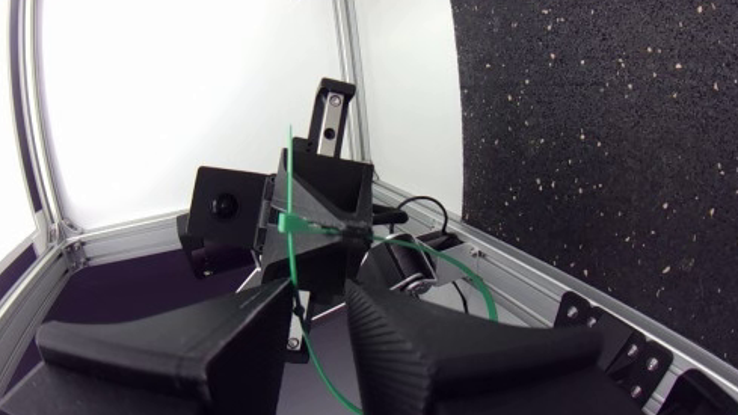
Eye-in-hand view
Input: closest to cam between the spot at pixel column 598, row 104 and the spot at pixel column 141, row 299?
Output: The spot at pixel column 598, row 104.
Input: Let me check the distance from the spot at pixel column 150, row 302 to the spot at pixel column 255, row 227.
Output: Approximately 249.1 centimetres.
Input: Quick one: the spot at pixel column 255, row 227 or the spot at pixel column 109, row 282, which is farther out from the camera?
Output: The spot at pixel column 109, row 282.
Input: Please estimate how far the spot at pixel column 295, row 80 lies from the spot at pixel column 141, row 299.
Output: Approximately 223.5 centimetres.
